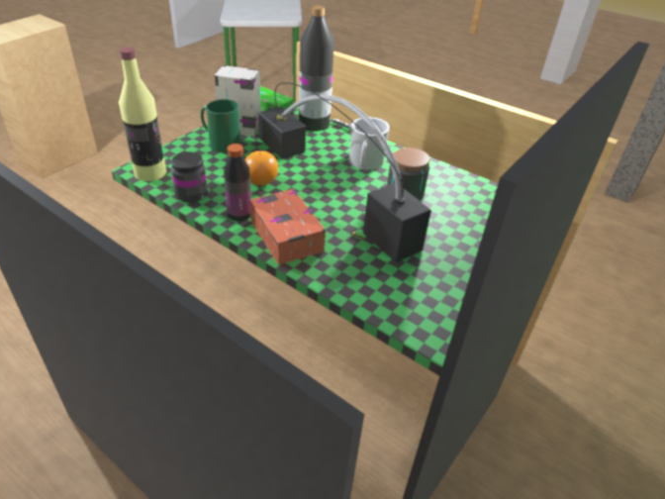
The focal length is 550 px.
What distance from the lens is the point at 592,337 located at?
1.949 m

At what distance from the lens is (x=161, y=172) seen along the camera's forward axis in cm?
128.7

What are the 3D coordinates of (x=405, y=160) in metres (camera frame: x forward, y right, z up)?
(1.210, 0.158, 0.194)

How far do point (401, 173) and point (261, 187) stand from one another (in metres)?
0.325

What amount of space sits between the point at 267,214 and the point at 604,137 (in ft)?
2.191

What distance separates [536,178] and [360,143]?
63.2cm

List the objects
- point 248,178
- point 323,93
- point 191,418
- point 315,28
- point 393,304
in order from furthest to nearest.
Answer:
point 323,93
point 315,28
point 248,178
point 393,304
point 191,418

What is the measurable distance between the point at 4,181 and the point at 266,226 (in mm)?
467

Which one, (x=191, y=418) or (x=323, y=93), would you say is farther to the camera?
(x=323, y=93)

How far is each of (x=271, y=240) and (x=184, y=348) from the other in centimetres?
38.9

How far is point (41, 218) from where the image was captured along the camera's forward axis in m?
0.831

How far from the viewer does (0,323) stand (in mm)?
1822

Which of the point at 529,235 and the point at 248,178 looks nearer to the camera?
the point at 529,235

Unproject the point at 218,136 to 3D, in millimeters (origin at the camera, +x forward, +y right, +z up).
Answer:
(1358, -288, 285)

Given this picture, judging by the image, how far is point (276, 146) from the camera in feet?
4.516

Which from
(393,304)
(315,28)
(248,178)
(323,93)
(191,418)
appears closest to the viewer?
(191,418)

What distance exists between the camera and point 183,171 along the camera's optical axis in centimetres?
116.3

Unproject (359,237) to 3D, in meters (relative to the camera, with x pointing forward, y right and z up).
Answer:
(1.152, 0.056, 0.026)

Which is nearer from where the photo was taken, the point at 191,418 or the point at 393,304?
the point at 191,418

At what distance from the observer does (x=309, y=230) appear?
1.077 metres

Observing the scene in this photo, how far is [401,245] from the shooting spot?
107.7 centimetres

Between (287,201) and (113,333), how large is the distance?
443 millimetres

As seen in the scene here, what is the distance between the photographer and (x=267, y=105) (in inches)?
57.81
